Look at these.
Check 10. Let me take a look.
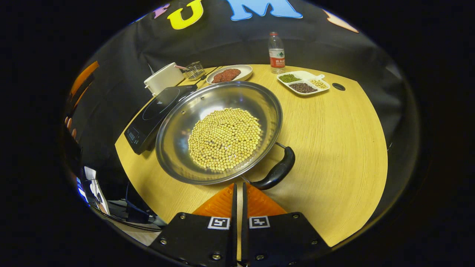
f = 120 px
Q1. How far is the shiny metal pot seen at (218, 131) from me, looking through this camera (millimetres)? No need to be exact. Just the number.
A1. 264

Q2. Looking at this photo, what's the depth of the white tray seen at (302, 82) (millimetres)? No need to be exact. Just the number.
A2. 319

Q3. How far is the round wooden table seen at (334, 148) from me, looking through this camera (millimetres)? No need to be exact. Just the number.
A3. 191

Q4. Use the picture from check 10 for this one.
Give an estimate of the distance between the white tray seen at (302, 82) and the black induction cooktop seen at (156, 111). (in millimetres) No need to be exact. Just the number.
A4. 526

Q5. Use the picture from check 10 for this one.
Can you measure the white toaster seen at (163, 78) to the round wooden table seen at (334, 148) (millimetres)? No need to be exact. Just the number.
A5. 778

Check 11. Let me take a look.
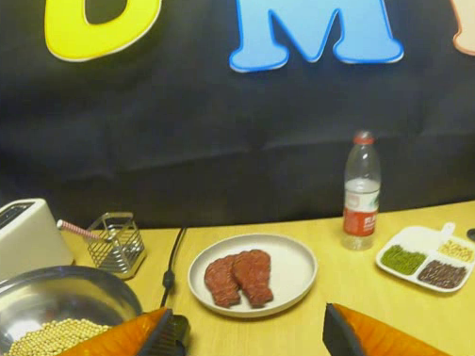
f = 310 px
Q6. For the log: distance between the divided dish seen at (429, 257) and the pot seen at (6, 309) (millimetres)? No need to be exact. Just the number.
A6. 637

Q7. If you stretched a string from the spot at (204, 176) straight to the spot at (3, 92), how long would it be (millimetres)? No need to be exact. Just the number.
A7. 547

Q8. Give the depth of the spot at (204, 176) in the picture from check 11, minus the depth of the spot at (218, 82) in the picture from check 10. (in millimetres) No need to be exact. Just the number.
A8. 161

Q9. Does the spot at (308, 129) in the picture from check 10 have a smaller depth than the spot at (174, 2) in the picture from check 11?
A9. yes

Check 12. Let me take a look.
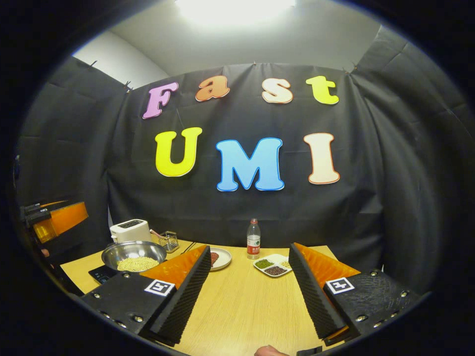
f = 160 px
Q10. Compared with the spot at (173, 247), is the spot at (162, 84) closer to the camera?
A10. no

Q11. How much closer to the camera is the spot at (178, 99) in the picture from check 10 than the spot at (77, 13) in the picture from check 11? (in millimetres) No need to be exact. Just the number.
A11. 118

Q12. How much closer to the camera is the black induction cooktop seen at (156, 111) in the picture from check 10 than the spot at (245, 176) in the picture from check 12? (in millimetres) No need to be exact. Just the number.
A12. 446

